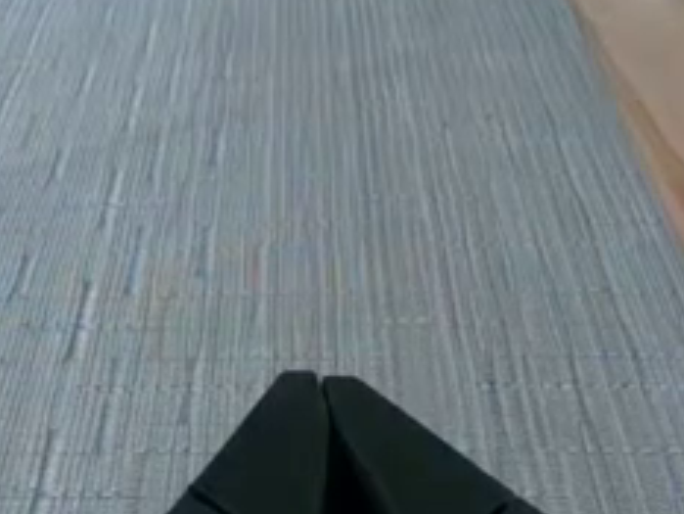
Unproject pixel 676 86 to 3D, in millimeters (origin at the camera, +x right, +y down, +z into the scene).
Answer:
(122, -63, 364)

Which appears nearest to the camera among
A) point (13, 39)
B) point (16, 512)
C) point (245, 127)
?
point (16, 512)

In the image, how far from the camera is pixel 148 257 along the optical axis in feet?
0.928

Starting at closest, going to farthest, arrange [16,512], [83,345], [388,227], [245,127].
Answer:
[16,512], [83,345], [388,227], [245,127]

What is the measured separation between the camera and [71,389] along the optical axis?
24.4cm

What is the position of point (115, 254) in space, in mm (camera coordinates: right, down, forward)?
(-69, -1, 284)

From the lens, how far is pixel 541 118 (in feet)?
1.130

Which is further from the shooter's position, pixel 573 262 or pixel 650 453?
pixel 573 262

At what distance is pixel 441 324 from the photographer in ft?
0.865

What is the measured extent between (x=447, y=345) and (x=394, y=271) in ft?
0.106

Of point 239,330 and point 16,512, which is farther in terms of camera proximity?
point 239,330

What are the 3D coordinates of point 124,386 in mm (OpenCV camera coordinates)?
(-57, 34, 244)

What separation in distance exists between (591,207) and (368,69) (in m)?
0.110

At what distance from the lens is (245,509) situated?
0.071 metres

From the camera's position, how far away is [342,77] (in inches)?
14.39

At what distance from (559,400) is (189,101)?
0.181 meters

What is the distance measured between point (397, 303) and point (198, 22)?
0.189m

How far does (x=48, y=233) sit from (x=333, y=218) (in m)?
0.089

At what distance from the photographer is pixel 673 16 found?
407 millimetres

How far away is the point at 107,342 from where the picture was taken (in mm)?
256

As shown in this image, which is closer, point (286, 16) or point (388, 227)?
point (388, 227)

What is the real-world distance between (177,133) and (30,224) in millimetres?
66

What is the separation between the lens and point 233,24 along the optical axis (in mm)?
397
